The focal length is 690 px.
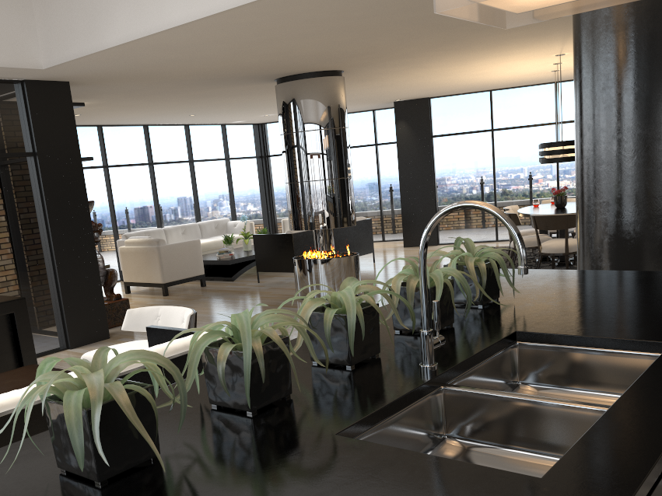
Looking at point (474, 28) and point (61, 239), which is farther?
point (61, 239)

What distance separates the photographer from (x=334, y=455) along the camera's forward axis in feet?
4.07

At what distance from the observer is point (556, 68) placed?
10.3 meters

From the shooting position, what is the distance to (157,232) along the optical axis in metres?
12.6

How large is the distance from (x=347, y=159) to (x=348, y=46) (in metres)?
1.87

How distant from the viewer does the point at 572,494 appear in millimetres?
1020

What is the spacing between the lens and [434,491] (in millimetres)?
1066

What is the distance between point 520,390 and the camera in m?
2.03

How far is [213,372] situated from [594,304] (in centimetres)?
137

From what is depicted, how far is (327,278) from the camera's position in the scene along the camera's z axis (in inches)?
336

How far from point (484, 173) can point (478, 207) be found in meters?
11.7

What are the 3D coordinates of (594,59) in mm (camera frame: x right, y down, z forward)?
(1381, -982, 3739)

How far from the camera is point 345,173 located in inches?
332

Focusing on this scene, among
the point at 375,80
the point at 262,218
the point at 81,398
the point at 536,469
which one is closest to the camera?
the point at 81,398

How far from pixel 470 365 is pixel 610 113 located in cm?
243

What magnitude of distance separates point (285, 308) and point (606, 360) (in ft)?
21.7

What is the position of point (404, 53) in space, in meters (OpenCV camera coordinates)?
(0.79, -2.07, 7.58)

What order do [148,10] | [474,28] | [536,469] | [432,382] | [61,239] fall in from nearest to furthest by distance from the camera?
[536,469] → [432,382] → [148,10] → [474,28] → [61,239]

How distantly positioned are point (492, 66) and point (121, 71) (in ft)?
16.1

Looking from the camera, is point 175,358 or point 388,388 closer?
point 388,388

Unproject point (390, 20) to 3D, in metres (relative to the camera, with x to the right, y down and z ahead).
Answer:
(0.49, -1.85, 5.82)

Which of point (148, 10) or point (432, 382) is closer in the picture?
point (432, 382)

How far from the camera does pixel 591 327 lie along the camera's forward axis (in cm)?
199
